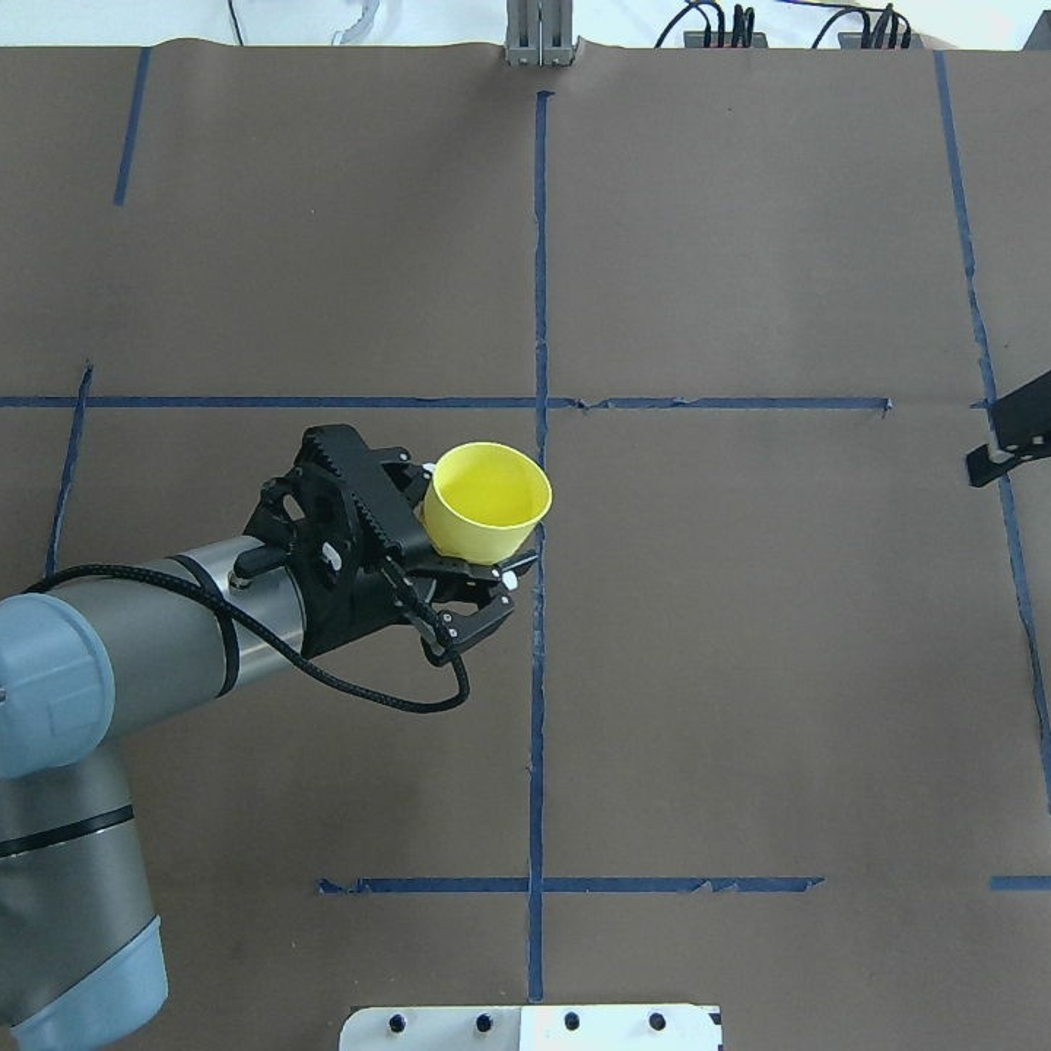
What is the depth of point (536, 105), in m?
1.01
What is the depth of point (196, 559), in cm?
50.5
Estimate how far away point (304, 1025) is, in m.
0.72
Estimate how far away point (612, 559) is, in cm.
85.1
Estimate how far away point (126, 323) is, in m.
0.93
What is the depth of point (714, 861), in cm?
76.3
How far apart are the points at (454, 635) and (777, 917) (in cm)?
35.7
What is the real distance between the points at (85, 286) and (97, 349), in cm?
6.9
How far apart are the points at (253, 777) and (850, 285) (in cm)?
67.1
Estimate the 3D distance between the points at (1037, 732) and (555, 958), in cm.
40.9
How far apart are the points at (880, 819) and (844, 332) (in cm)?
42.7
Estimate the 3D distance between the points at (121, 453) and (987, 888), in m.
0.78
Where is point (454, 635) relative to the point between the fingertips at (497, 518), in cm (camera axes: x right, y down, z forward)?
-1.8, 6.7, -9.0
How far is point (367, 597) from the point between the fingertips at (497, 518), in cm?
14.3
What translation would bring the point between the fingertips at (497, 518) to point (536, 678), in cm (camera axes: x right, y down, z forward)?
2.2, 12.5, 13.5
